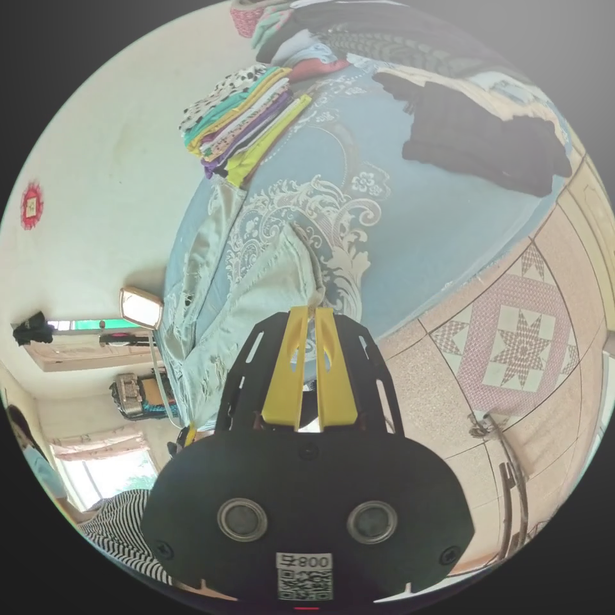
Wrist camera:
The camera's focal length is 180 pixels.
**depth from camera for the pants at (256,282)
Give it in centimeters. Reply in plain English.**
By my estimate, the pants at (256,282) are 38.2 centimeters from the camera.

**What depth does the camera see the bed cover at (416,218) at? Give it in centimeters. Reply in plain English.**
The bed cover at (416,218) is at a depth of 20.3 centimeters.

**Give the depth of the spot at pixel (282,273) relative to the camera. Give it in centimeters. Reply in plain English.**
The camera sees the spot at pixel (282,273) at a depth of 33.2 centimeters.

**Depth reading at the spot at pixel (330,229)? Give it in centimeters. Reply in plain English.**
The distance from the camera to the spot at pixel (330,229) is 28.5 centimeters.

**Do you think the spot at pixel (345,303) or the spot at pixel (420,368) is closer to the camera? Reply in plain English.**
Comparing the spot at pixel (345,303) with the spot at pixel (420,368), the nearer to the camera is the spot at pixel (345,303).

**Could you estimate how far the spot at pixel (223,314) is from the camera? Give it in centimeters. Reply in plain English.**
From the viewpoint of this photo, the spot at pixel (223,314) is 48.8 centimeters away.

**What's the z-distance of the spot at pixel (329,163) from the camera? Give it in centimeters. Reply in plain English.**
The z-distance from the camera to the spot at pixel (329,163) is 28.1 centimeters.

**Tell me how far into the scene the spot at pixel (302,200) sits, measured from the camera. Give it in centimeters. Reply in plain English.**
The spot at pixel (302,200) is at a depth of 32.2 centimeters.

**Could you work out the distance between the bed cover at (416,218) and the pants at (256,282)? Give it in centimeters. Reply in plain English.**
The straight-line distance between the bed cover at (416,218) and the pants at (256,282) is 32.7 centimeters.

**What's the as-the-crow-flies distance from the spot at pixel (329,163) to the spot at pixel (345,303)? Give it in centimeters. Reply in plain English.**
The spot at pixel (329,163) and the spot at pixel (345,303) sit about 28.1 centimeters from each other.

